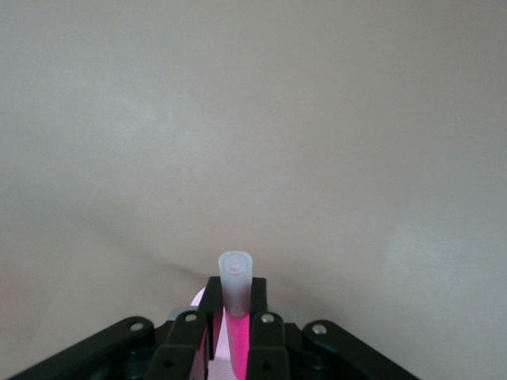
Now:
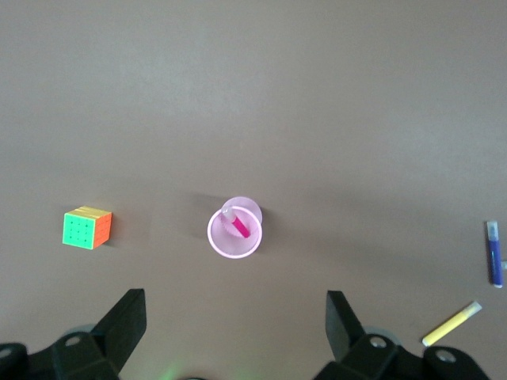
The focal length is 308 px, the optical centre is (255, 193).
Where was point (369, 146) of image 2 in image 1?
[464, 248]
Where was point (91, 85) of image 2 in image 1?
[13, 33]
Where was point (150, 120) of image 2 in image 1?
[103, 118]
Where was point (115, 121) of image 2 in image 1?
[37, 104]
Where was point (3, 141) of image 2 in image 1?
out of view
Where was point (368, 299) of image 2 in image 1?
out of view
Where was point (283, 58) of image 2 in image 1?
[353, 78]
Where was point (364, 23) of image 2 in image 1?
[481, 61]
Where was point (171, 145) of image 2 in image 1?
[129, 170]
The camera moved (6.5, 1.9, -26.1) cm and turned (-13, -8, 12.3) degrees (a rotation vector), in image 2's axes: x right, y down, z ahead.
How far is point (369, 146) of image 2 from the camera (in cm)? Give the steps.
Match in image 1: (464, 248)
Lens distortion: small
Without the rotation = (464, 248) rotated by (13, 8, -12.3) degrees = (534, 124)
Shift in x = 534 − 369 = 165 px
Pixels from centre = 534 − 255 = 279 px
Depth = (focal length × move right − pixels from centre × move ahead) / shift = (308 × 6.5 − 279 × (-26.1)) / 165 = (2002 − (-7281.9)) / 165 = 9283.9 / 165 = 56.3 cm
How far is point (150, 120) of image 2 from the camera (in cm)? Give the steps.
Match in image 1: (103, 118)
Lens distortion: small
Without the rotation = (103, 118) rotated by (13, 8, -12.3) degrees = (125, 77)
Shift in y = 77 − 120 = -43 px
Pixels from centre = 77 − 193 = -116 px
Depth = (focal length × move down − pixels from centre × move ahead) / shift = (308 × 1.9 − (-116) × (-26.1)) / (-43) = (585.2 − 3027.6) / (-43) = -2442.4 / (-43) = 56.8 cm
